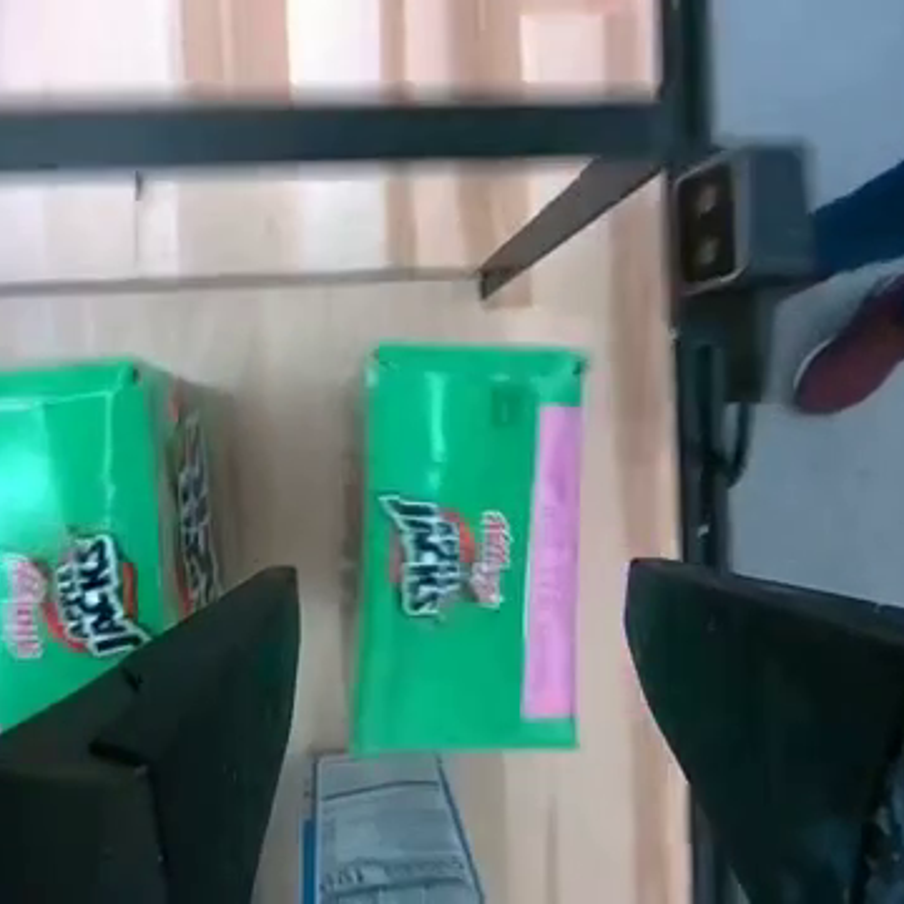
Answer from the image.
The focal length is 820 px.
The distance from the fingertips to the black rail at pixel (131, 136) is seventy-nine millimetres.
